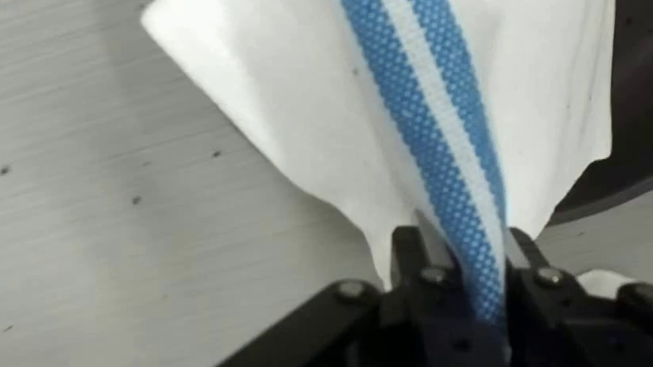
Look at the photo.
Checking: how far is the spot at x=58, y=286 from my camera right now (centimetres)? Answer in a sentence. The distance between the lens and the spot at x=58, y=286 is 36.6 centimetres.
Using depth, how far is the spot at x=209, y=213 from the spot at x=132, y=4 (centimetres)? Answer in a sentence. The distance separating the spot at x=209, y=213 and the spot at x=132, y=4 is roughly 12.3 centimetres.
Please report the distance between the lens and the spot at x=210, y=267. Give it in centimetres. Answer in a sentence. Looking through the camera, the spot at x=210, y=267 is about 36.3 centimetres away.
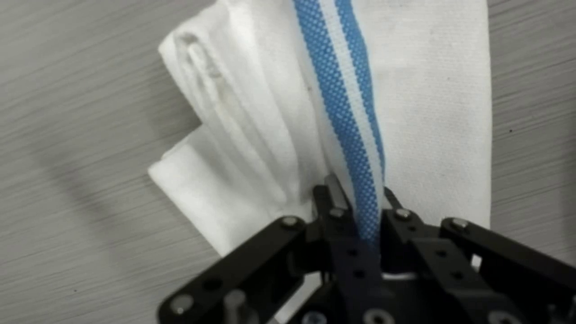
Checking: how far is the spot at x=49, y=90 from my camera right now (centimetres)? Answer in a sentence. The distance between the lens and the spot at x=49, y=90 is 17.1 centimetres.
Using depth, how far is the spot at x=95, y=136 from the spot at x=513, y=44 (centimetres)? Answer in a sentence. The distance separating the spot at x=95, y=136 and the spot at x=513, y=44 is roughly 21.6 centimetres.
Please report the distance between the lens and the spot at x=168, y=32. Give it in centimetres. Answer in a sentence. Looking through the camera, the spot at x=168, y=32 is about 15.9 centimetres away.
